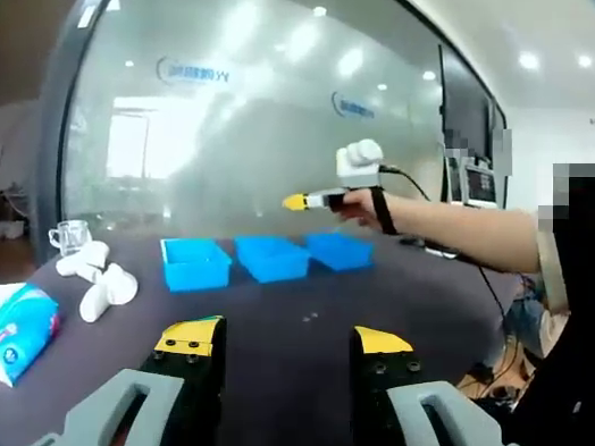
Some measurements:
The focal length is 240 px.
Query: Distance between the table at x=256, y=354 and the spot at x=382, y=322 please
(Unit: inches) Digits only.
Result: 7.6
Query: Order the spot at x=378, y=131 and the spot at x=320, y=406 by distance to the camera: which is closest?
Result: spot at x=320, y=406
Query: dist the spot at x=343, y=228 to the spot at x=216, y=183? (Unit: inches) Digits only.
Result: 21.7
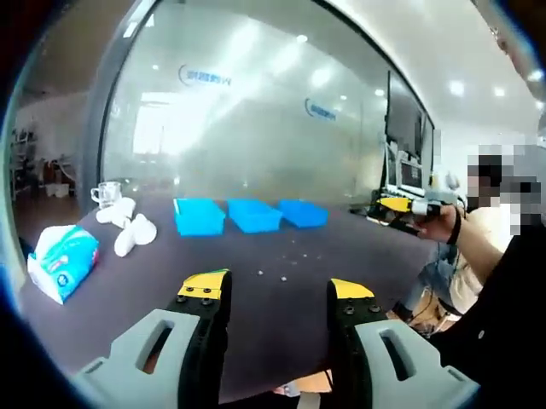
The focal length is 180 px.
Query: Distance between the spot at x=336, y=160 and the spot at x=253, y=167 please
(Unit: inches) Digits only.
Result: 21.2
Query: Order the spot at x=336, y=160 and the spot at x=359, y=227 by distance to the camera: which is closest?
Result: spot at x=359, y=227
Query: dist the spot at x=159, y=201 to the spot at x=395, y=259? (Unit: inches) Digits only.
Result: 32.2
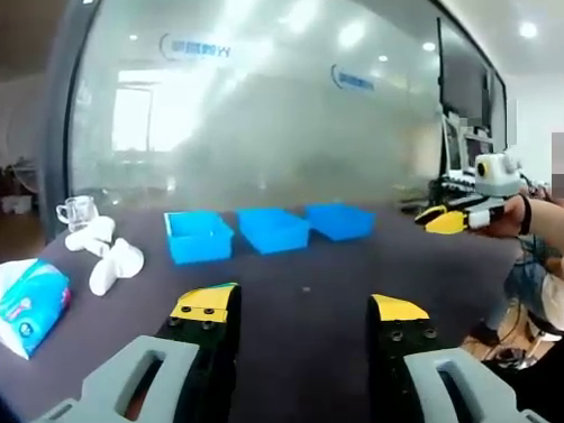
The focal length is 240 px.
Query: Distance between the spot at x=265, y=224 and the spot at x=215, y=338 please
(Unit: inches) Digits only.
Result: 21.1
Query: Order the spot at x=265, y=224 and the spot at x=261, y=270 by distance to the camera: which is closest?
Result: spot at x=261, y=270
Query: dist the spot at x=329, y=191 to the spot at x=216, y=158? (Unit: inches) Digits only.
Result: 18.5
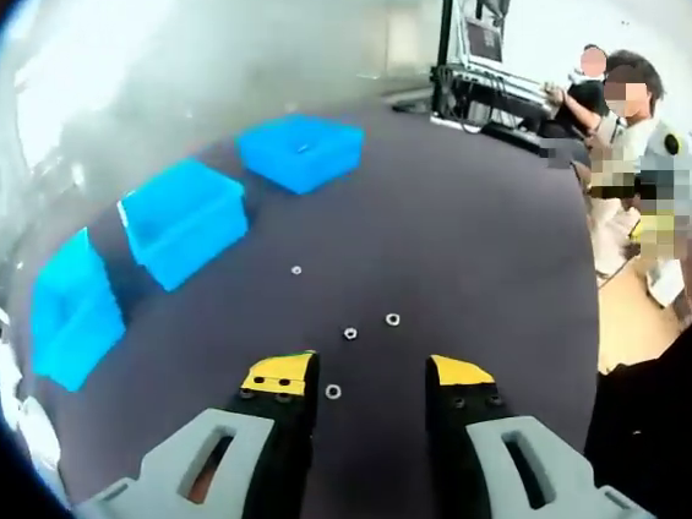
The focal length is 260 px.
Query: Distance between the monitor stand at x=478, y=36 and the spot at x=485, y=91 please
(Unit: inches) Digits only.
Result: 29.7
Query: Order the monitor stand at x=478, y=36 and the dark table at x=459, y=256 by distance to the camera: which is closest?
Result: dark table
Query: dist the spot at x=185, y=235 to the dark table at x=459, y=256? (Unit: inches) Digits only.
Result: 9.8
